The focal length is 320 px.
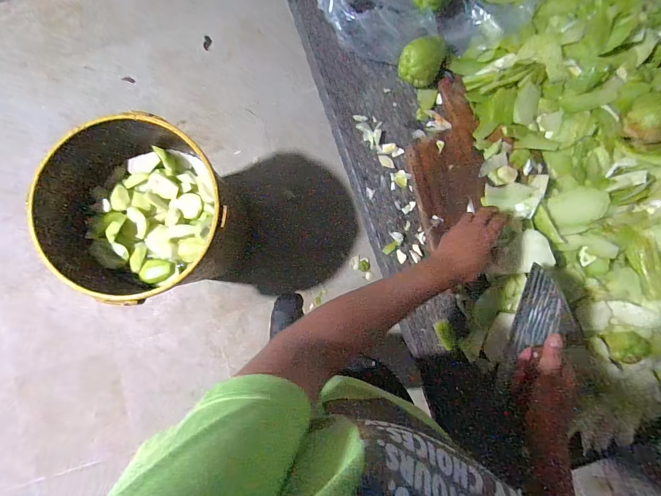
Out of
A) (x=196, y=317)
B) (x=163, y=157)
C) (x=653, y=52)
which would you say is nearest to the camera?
(x=653, y=52)

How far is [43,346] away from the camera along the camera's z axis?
1296 millimetres

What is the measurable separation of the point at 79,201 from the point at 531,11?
3.676 ft

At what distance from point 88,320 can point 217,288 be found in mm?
505

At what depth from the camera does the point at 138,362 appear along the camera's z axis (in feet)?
4.013

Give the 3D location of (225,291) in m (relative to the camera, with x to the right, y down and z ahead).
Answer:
(-0.413, 0.173, 1.267)

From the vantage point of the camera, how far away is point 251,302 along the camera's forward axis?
4.176 feet

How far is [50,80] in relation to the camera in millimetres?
1497

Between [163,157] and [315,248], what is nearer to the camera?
[163,157]

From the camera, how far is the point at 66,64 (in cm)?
150.1

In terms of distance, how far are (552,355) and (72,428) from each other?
161.1 cm

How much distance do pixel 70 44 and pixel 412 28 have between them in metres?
1.704

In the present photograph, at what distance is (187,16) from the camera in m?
1.280

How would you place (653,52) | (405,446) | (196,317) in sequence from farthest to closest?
(196,317) → (653,52) → (405,446)

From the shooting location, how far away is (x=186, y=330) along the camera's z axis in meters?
1.238

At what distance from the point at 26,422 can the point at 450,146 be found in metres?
1.824

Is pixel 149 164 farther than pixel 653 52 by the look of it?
Yes

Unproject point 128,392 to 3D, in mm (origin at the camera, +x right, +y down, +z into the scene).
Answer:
(-760, 544, 1208)

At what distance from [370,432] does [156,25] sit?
1649 millimetres

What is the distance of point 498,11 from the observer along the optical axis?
0.591 meters

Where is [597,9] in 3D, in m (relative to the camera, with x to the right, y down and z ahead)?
(0.419, -0.374, 0.504)

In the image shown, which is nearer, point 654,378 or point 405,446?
point 405,446

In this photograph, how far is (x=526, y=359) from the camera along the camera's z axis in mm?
449
